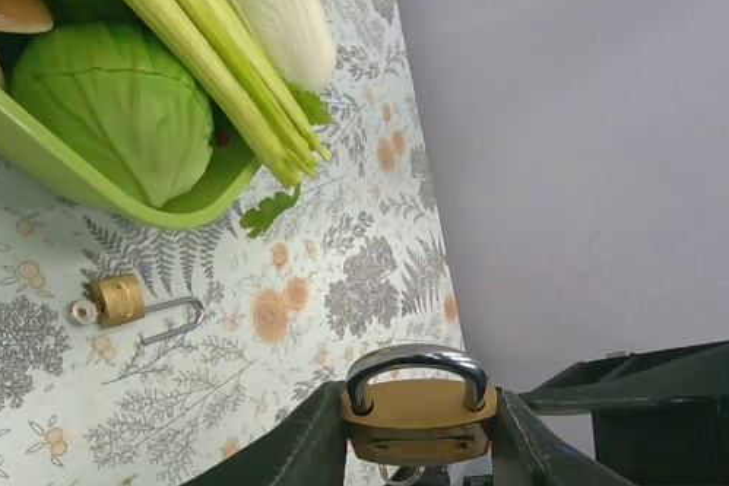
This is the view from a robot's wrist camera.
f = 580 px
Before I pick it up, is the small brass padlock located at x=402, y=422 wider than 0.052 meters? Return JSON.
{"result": false}

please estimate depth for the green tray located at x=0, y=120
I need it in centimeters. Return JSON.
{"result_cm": 24.7}

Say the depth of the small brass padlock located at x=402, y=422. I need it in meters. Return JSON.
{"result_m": 0.125}

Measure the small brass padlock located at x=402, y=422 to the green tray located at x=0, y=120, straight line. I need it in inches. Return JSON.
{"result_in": 9.6}

